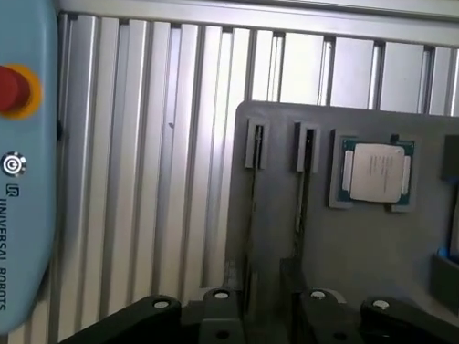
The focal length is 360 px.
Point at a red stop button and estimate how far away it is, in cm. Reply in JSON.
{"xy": [1, 89], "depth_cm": 22.2}
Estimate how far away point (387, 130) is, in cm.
27.4
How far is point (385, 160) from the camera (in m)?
0.261
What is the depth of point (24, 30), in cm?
23.9
